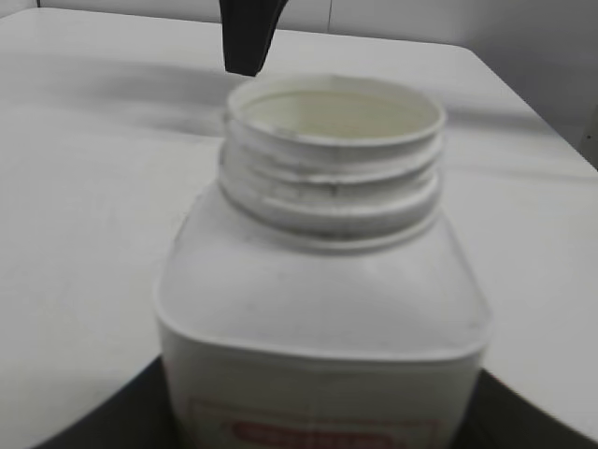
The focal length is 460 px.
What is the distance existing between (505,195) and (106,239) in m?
0.233

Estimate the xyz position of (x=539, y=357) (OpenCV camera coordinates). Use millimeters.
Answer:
(95, 58, 183)

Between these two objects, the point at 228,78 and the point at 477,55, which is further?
the point at 477,55

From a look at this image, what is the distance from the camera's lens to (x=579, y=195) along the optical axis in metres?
0.299

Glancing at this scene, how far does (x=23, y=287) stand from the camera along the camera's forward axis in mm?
187

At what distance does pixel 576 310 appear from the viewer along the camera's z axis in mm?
208

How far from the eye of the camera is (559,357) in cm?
18.4

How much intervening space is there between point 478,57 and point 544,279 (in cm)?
47.3

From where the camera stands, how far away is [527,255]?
240mm

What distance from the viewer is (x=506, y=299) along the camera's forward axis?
0.691 ft

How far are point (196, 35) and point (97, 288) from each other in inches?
16.31

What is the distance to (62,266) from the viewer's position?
20.0cm

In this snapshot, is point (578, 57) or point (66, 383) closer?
point (66, 383)

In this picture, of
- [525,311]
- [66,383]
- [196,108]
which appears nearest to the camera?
[66,383]

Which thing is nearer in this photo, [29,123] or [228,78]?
[29,123]

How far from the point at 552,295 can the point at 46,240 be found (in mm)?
236

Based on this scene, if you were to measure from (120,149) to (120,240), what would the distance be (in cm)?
9.6

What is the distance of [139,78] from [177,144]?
13.0cm

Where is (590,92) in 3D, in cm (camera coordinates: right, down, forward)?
(39.9, -16.0, 63.4)

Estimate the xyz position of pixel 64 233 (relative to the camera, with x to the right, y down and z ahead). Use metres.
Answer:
(-0.111, 0.011, 0.219)

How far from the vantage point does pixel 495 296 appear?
21.1cm

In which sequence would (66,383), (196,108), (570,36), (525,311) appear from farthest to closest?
(570,36) → (196,108) → (525,311) → (66,383)

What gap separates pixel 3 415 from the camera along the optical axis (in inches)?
5.52
